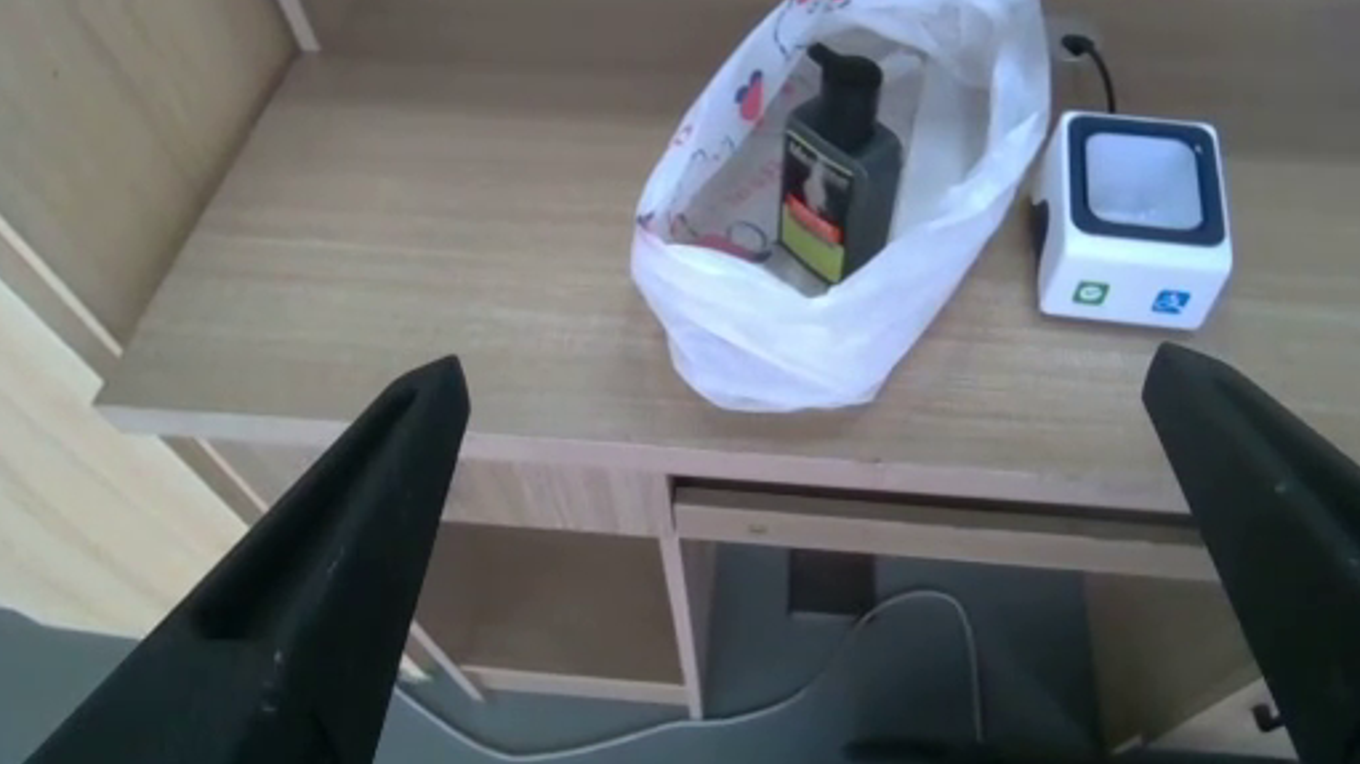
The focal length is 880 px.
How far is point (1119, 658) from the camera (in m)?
1.013
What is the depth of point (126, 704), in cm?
7.5
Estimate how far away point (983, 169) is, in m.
0.511
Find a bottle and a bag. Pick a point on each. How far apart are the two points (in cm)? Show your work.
Bottle: at (842, 161), depth ~ 45.3 cm
Bag: at (778, 350), depth ~ 42.6 cm
Offset in the image plane ~ 10.6 cm
Depth offset = 45.3 - 42.6 = 2.7 cm
Straight-line distance = sqrt(offset in the image plane**2 + depth offset**2) = sqrt(10.6**2 + 2.7**2) = 10.9 cm
